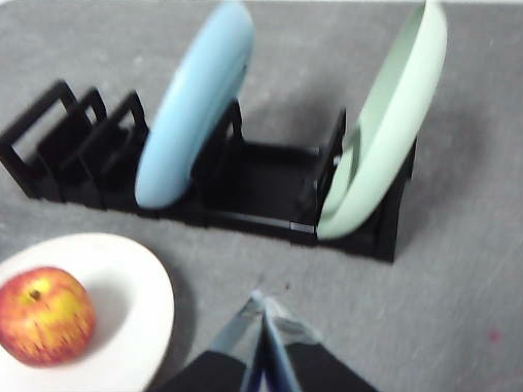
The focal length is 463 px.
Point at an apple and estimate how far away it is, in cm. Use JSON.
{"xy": [41, 315], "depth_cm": 33.2}
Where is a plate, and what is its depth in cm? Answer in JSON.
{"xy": [132, 282], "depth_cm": 41.7}
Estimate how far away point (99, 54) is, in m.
0.735
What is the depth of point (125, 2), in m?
0.861
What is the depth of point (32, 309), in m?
0.334
